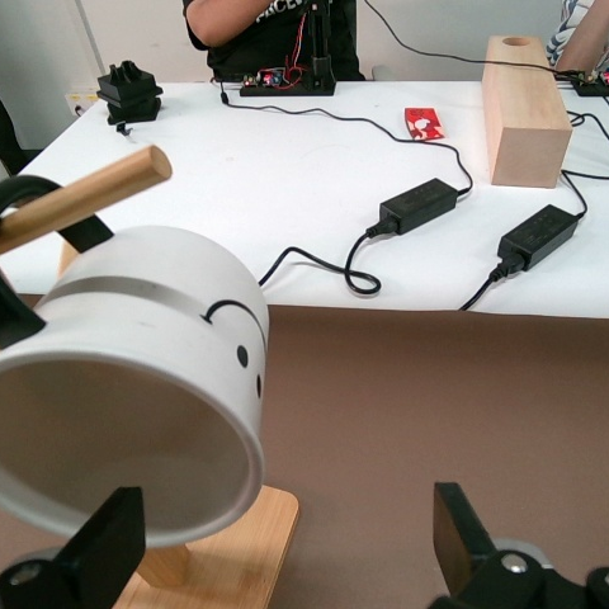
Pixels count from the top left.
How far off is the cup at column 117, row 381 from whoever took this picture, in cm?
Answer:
19.0 cm
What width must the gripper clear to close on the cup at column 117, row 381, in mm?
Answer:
116 mm
